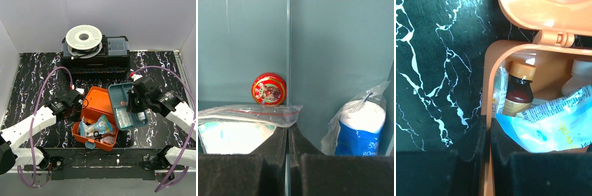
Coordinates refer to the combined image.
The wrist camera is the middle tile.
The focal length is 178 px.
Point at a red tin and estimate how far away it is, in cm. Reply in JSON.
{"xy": [269, 88], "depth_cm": 12.3}
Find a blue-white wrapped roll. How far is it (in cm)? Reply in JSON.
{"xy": [362, 127], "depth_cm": 12.2}
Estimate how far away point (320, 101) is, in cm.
13.8
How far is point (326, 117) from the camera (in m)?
0.144
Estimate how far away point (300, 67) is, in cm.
12.8
